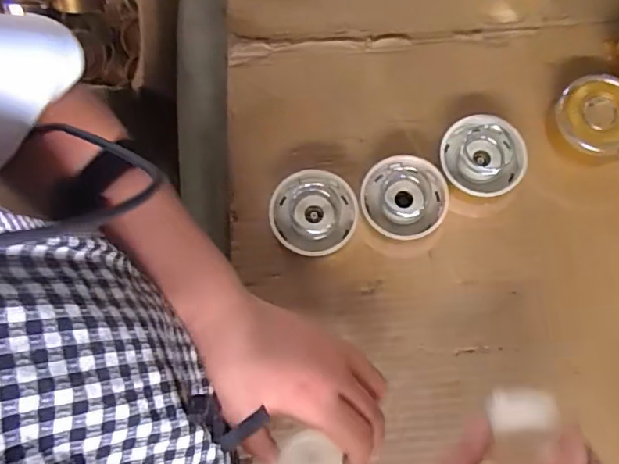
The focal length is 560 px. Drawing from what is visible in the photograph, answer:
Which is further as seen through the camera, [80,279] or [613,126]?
[613,126]

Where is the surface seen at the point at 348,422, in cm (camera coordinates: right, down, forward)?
(2.4, 11.9, 34.5)

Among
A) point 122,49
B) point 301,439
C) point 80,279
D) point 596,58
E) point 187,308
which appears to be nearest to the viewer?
point 80,279

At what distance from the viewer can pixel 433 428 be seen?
0.412 meters

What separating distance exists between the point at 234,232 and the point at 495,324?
0.715 ft

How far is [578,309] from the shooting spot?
41.7cm

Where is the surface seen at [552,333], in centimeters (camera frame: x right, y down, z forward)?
(18.7, 7.8, 41.7)

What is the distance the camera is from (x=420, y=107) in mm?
470

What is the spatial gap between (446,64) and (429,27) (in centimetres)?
3.8

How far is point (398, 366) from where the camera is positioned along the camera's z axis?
422 mm

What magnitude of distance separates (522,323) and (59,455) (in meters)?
0.328

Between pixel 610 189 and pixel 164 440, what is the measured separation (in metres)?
0.380

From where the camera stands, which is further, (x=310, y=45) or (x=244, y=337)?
(x=310, y=45)

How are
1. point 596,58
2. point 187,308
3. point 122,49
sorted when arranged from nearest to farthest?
point 187,308 → point 596,58 → point 122,49

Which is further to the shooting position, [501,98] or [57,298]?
[501,98]

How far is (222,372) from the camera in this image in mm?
334

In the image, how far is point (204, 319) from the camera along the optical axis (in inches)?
13.60

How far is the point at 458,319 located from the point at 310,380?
5.71 inches

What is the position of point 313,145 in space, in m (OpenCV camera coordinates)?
(0.004, -0.072, 0.465)

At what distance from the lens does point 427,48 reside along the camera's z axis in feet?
1.571

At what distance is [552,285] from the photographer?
1.390ft

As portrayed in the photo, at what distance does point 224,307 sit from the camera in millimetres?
354

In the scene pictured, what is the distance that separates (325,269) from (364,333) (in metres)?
0.059
